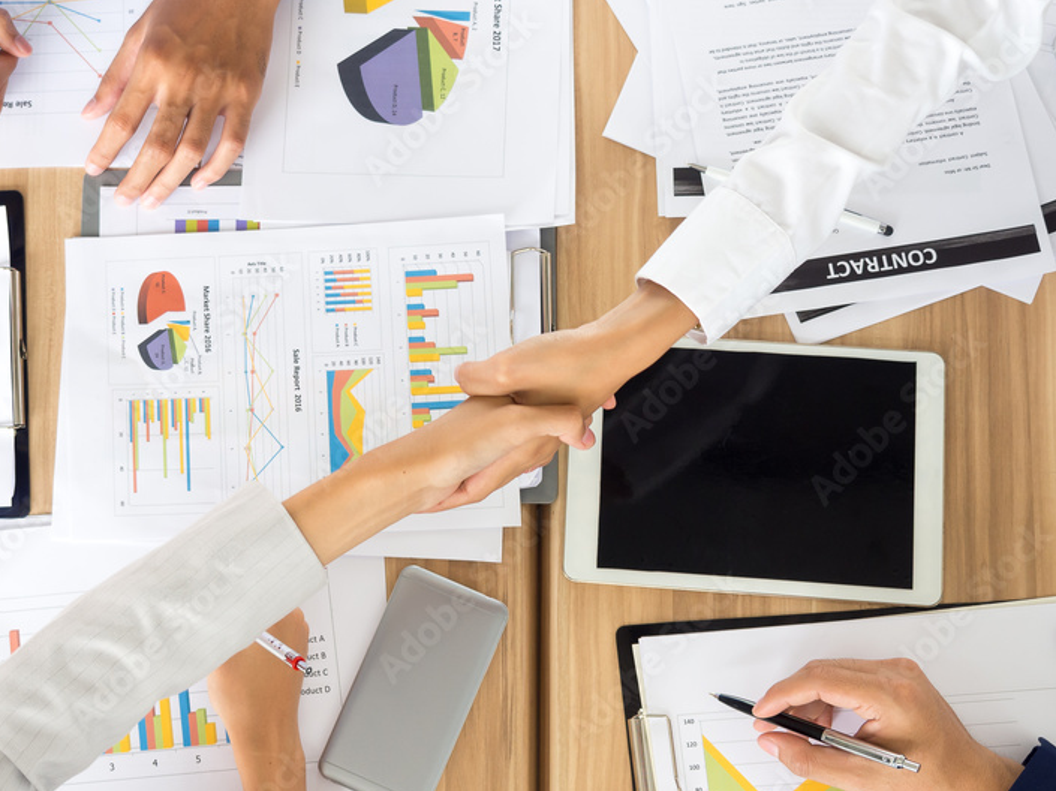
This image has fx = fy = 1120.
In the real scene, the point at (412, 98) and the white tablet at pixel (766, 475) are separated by 345 millimetres, point to point.
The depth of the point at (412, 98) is 758 millimetres.
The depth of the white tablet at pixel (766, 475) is 710 millimetres.
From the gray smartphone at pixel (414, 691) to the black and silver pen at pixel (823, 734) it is 250 millimetres.
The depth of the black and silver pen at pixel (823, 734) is 669 millimetres.
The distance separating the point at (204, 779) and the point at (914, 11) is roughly 635 millimetres.
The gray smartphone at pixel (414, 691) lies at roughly 698 millimetres from the camera.
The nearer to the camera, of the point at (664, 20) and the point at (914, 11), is the point at (914, 11).
